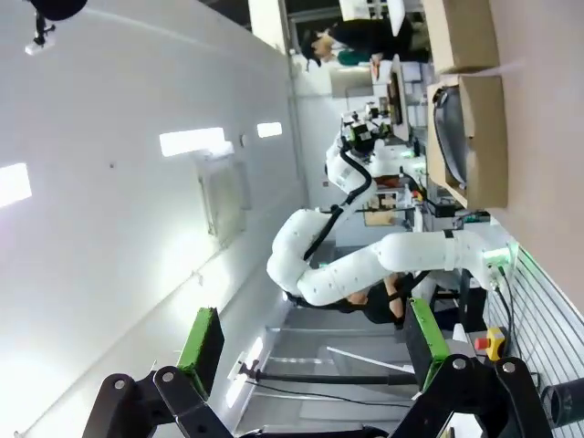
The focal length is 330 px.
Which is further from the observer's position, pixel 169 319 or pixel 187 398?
pixel 169 319

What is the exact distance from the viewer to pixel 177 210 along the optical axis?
8.365 ft

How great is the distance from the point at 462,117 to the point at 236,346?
3328mm

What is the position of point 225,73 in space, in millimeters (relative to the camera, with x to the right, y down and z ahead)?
(-738, -1705, 3417)

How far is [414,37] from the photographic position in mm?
2127

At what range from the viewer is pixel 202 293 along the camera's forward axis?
2824 mm

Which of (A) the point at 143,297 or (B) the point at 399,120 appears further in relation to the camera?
(B) the point at 399,120

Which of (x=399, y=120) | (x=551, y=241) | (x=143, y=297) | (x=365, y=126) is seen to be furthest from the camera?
(x=399, y=120)

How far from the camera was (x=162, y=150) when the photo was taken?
2.364 meters

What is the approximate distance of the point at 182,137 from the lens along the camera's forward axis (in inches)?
102.75

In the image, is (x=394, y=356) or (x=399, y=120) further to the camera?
(x=394, y=356)

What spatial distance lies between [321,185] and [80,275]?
5.159 m

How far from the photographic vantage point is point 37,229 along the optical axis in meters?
1.302

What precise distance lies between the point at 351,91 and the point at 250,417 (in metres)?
5.382

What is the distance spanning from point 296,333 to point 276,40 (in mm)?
4831

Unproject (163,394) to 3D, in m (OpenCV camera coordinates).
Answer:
(-0.039, 0.051, 0.087)

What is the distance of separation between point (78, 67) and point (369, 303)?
2.894 m

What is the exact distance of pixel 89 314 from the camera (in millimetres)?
1604

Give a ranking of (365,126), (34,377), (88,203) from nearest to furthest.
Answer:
(365,126)
(34,377)
(88,203)

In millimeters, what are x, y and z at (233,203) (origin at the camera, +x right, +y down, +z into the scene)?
(-623, -232, 3500)

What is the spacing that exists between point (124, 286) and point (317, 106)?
503.4 centimetres

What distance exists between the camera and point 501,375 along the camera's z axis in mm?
81

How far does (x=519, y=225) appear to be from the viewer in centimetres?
47.7
